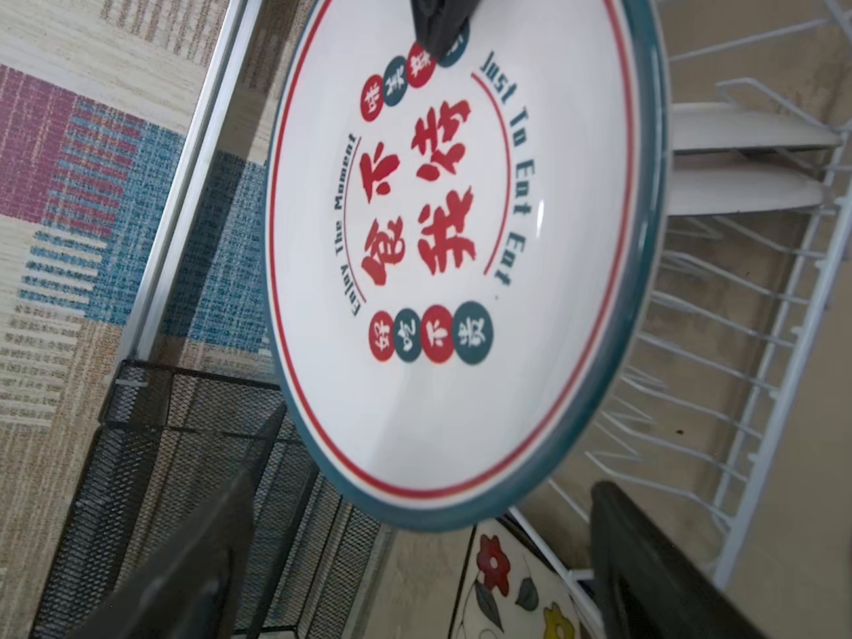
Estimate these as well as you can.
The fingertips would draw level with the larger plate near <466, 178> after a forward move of 7 cm.
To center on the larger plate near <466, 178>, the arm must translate right.
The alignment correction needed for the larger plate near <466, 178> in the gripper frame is 2 cm right and 5 cm up.
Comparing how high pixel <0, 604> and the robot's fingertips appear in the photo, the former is lower.
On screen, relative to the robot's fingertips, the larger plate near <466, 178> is higher.
